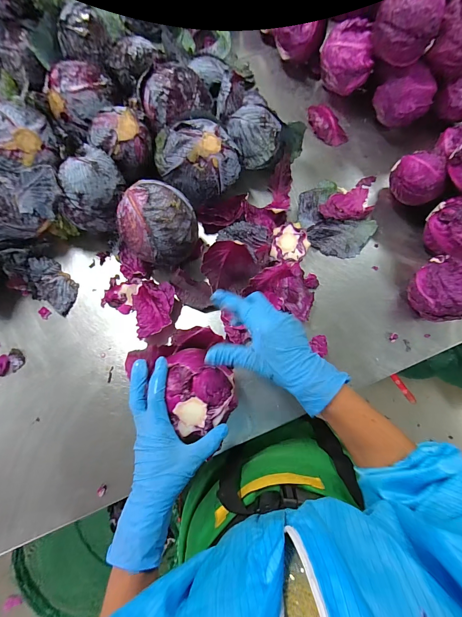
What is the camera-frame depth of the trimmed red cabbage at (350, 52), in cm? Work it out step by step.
Edge pixels: (346, 19), (346, 96)
True span across the line of sight: about 15.3 cm
Apparent span = 96 - 19 = 77 px
Focal length: about 290 px
Distance from the camera = focal length * true span / apparent span = 290 * 15.3 / 77 = 57.6 cm
